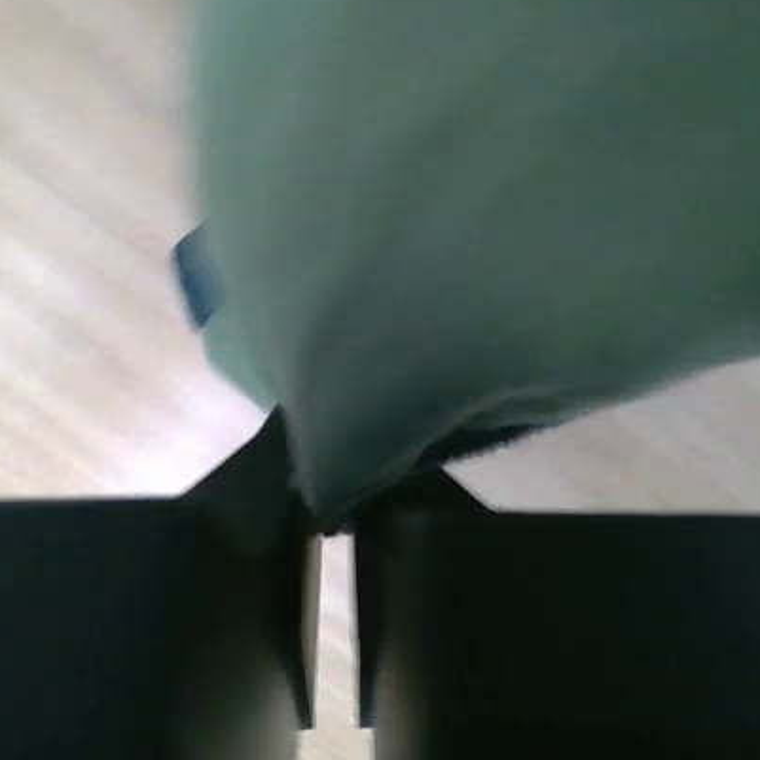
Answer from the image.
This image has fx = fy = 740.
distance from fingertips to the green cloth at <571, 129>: 6.7 centimeters
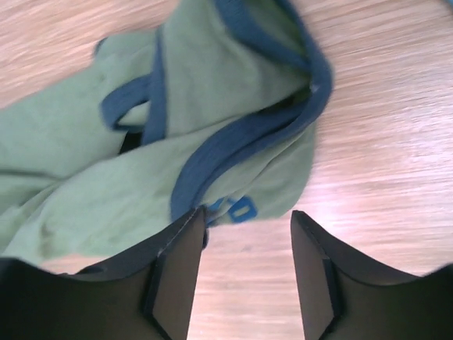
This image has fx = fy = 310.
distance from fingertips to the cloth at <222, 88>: 8.5 centimeters
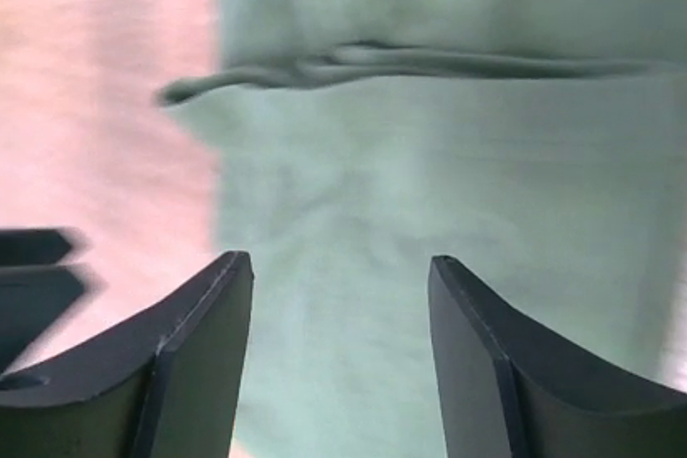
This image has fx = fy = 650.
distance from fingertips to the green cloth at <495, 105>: 8.7 centimeters
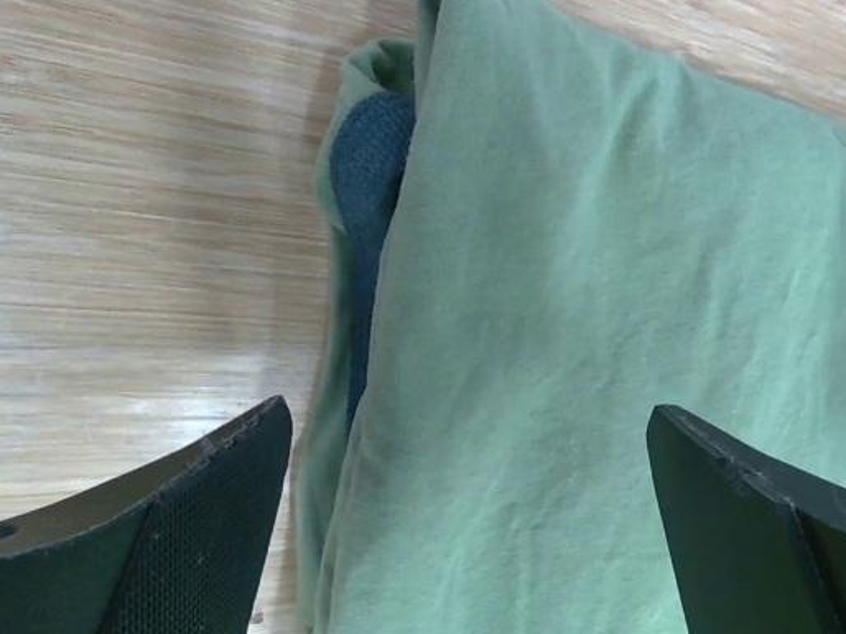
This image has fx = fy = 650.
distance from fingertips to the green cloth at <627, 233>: 6.9 centimeters
